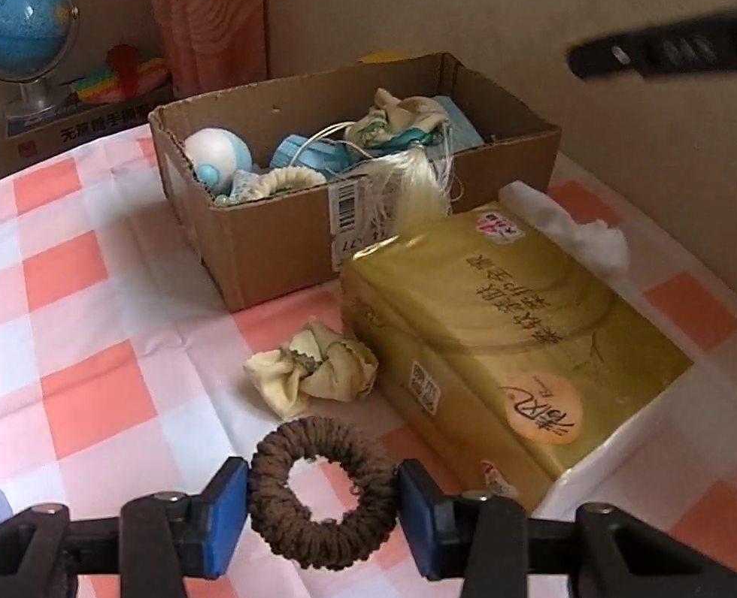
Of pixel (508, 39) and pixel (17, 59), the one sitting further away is pixel (17, 59).
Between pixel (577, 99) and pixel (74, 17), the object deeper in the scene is pixel (74, 17).
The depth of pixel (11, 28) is 74.9 cm.
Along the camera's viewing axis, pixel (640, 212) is 39.1 cm out.
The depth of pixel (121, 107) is 92.6 cm.
